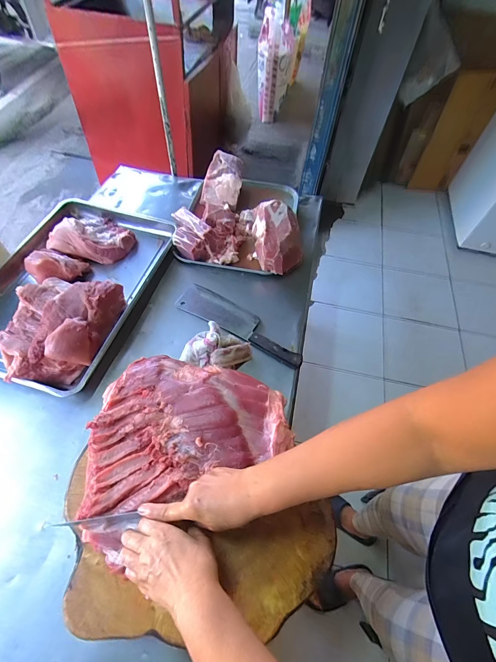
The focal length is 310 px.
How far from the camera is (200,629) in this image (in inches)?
11.18

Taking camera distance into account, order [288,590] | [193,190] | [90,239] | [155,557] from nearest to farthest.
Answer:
[155,557] < [288,590] < [90,239] < [193,190]

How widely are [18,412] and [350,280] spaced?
168.1cm

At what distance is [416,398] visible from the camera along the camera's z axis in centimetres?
33.1

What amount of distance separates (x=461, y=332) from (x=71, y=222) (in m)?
1.823

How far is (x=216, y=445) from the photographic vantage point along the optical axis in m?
0.472

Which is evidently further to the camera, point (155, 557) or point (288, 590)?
point (288, 590)

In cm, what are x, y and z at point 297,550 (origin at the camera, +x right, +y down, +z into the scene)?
(7.3, 32.4, 43.3)

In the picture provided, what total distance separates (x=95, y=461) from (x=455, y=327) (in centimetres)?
180.9

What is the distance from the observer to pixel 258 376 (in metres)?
0.719

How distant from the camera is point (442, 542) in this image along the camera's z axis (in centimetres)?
39.7

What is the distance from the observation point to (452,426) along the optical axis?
0.275 meters

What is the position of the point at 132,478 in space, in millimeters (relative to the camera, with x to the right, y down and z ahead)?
(-173, 221, 440)

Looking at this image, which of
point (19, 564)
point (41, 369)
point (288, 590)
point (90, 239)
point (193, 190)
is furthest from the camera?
point (193, 190)

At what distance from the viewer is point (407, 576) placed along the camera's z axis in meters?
0.985

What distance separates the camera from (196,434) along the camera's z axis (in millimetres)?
479

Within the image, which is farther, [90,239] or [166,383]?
[90,239]

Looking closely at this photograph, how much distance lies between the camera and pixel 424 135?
2107 millimetres

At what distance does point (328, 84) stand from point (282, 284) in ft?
3.859

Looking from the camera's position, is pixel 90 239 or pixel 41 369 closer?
pixel 41 369

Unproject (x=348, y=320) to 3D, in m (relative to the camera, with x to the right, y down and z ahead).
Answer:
(0.547, -0.050, 1.709)

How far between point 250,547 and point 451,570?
0.837 feet

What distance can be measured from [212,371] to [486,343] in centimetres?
171.7
